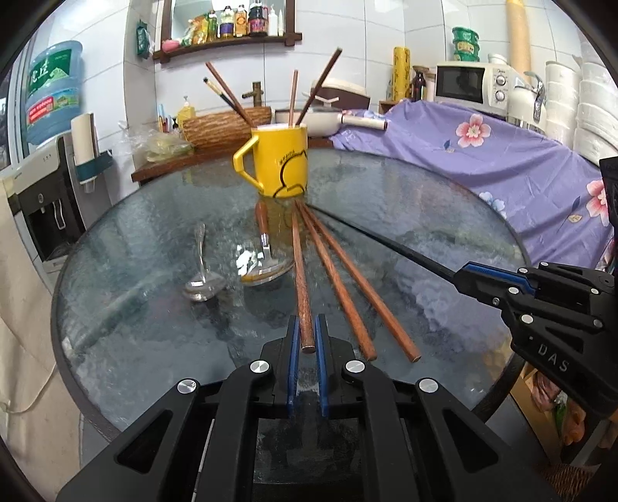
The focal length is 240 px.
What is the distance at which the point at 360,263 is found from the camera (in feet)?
0.708

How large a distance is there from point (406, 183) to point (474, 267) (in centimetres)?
33.5

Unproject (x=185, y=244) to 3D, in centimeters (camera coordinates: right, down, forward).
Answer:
(-14.3, -1.8, 24.8)

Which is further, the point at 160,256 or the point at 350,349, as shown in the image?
the point at 160,256

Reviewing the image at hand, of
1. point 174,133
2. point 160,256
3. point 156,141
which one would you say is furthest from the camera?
point 174,133

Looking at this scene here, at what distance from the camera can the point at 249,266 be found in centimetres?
21.4

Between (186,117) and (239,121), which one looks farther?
(186,117)

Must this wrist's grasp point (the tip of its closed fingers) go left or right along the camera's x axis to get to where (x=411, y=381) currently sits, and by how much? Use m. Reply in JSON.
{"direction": "right", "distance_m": 0.062}

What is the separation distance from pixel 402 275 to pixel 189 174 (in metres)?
0.549

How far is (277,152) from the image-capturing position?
0.305 m

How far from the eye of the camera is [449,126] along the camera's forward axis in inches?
29.90

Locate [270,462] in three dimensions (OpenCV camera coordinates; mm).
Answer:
(-19, 101, 86)

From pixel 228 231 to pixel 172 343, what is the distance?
157 millimetres

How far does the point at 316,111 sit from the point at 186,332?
0.895 meters

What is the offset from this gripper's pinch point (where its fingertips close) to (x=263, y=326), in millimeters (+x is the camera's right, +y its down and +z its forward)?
(-32, 12, 30)

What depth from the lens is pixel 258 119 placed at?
789 mm

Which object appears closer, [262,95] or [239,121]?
[239,121]

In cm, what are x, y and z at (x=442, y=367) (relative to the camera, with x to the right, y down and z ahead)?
(8.7, 7.0, 12.5)

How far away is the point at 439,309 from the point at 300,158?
0.900ft

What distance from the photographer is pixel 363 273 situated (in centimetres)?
20.3

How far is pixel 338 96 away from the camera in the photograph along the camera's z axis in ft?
3.013

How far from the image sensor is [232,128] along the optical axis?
0.746m

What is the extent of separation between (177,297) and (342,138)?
0.894 metres

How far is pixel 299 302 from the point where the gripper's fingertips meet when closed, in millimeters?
38

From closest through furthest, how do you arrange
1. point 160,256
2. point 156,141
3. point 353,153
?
point 160,256
point 353,153
point 156,141

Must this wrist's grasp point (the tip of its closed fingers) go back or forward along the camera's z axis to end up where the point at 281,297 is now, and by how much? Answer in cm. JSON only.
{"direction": "forward", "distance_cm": 5.2}

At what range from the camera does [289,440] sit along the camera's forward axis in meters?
0.096
